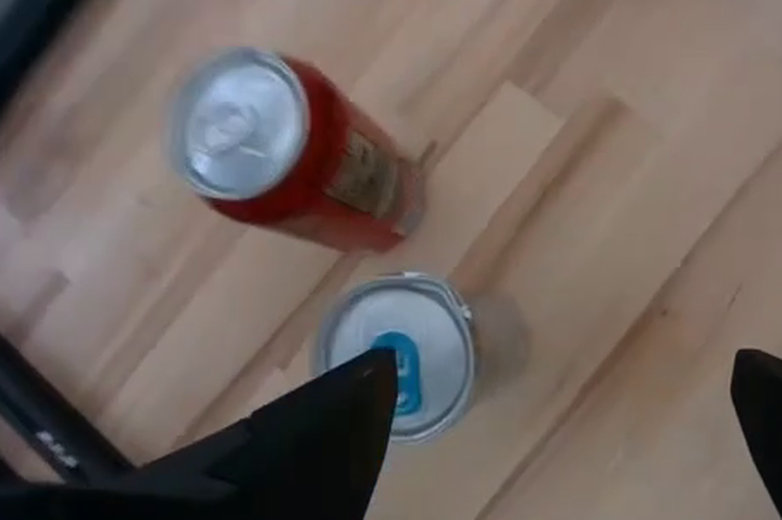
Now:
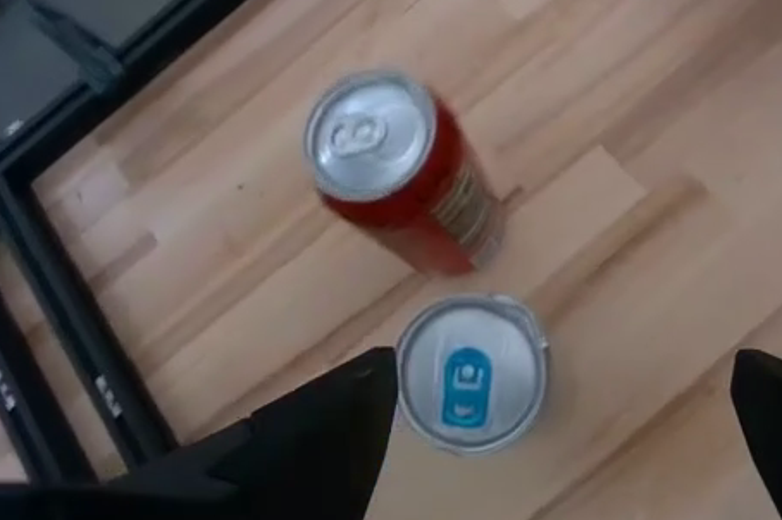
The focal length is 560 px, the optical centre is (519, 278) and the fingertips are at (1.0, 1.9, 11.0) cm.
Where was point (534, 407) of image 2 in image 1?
[469, 379]
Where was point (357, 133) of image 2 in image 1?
[225, 126]
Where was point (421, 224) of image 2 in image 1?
[322, 208]
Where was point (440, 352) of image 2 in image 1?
[360, 344]
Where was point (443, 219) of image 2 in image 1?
[344, 197]
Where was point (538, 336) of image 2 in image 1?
[459, 306]
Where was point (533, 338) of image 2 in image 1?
[453, 309]
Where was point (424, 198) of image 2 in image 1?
[315, 181]
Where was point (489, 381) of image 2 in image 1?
[416, 363]
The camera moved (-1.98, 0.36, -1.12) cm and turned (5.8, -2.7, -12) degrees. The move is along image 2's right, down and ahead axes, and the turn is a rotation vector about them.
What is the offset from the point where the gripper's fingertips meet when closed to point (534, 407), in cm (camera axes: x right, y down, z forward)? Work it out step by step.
Same point in image 1: (469, 379)
Lens distortion: small
Corrected for the turn = (469, 379) rotated by (-5.8, 2.7, 12) degrees = (468, 428)
Shift in x = 468 - 534 = -66 px
Pixels from centre = 468 - 519 = -51 px
Depth = (focal length * move right - pixels from centre * move ahead) / shift = (560 * (-1.98) - (-51) * (-1.12)) / (-66) = (-1108.8 - 57.12) / (-66) = -1165.92 / (-66) = 17.7 cm
Right of the camera = (x - centre x) * depth / focal length = (534 - 519) * 17.7 / 560 = 0.5 cm
Down from the camera = (y - centre y) * depth / focal length = (407 - 278) * 17.7 / 560 = 4.1 cm
Offset = (right, down, depth) - fingertips = (0.5, 4.1, 17.7) - (1.0, 1.9, 11.0) = (-0.5, 2.2, 6.7) cm
Is that point where the fingertips would close? no
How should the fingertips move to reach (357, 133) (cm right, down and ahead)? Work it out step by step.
Same point in image 1: (225, 126)
Lens distortion: small
Corrected for the turn = (225, 126) rotated by (-5.8, 2.7, 12) degrees = (295, 136)
Shift in x = 295 - 357 = -62 px
Pixels from centre = 295 - 519 = -224 px
Depth = (focal length * move right - pixels from centre * move ahead) / shift = (560 * (-1.98) - (-224) * (-1.12)) / (-62) = (-1108.8 - 250.88) / (-62) = -1359.68 / (-62) = 21.9 cm
Right of the camera = (x - centre x) * depth / focal length = (357 - 519) * 21.9 / 560 = -6.3 cm
Down from the camera = (y - centre y) * depth / focal length = (133 - 278) * 21.9 / 560 = -5.7 cm
Offset = (right, down, depth) - fingertips = (-6.3, -5.7, 21.9) - (1.0, 1.9, 11.0) = (-7.3, -7.6, 10.9) cm
Is that point where the fingertips would close? no
